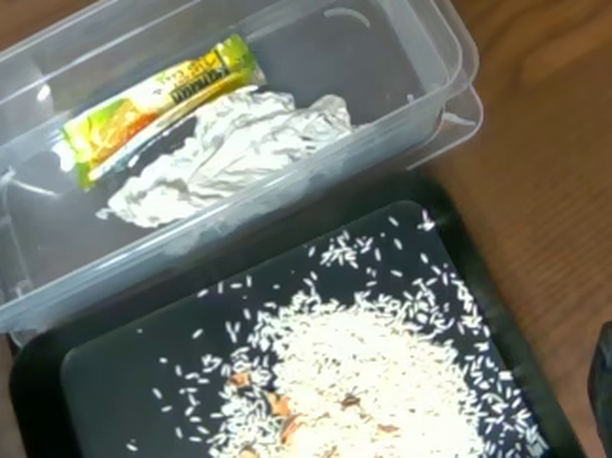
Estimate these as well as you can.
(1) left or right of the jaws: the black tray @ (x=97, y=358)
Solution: left
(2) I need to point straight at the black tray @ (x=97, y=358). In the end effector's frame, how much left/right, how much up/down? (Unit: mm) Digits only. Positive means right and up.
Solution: [-113, -203]
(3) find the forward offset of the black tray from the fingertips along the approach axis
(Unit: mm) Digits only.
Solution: 217
